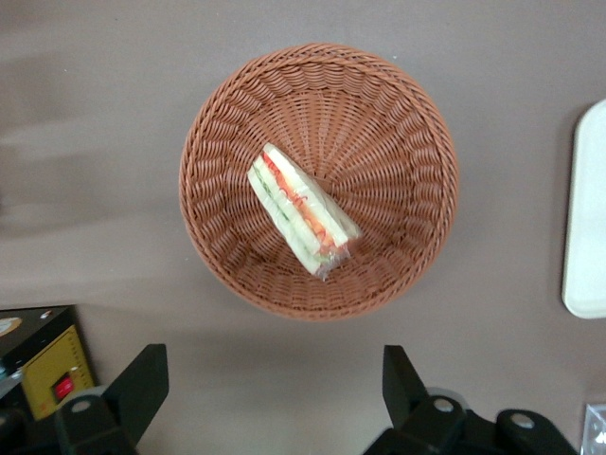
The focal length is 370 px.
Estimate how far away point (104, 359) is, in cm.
52.4
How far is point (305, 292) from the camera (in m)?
0.444
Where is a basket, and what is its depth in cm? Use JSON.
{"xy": [398, 123], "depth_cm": 39.3}
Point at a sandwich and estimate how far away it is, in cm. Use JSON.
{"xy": [300, 209], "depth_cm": 34.7}
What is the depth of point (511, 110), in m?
0.404
